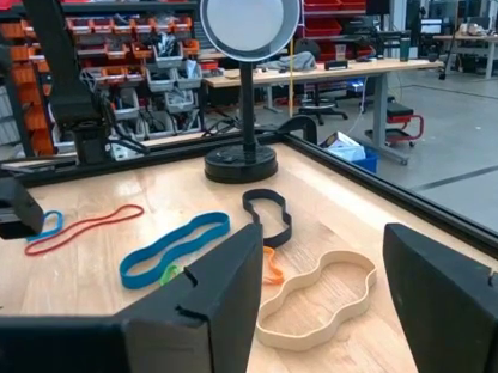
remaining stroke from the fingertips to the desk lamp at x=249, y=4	41.9 cm
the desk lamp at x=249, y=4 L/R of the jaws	left
